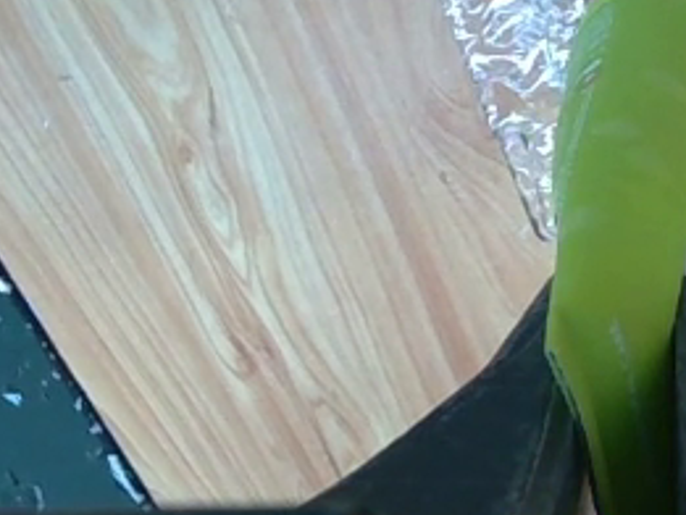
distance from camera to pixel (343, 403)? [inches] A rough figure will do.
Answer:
15
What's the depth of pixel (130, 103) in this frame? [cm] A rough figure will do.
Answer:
34
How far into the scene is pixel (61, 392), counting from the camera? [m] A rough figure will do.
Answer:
0.41
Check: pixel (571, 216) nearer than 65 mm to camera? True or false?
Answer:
False
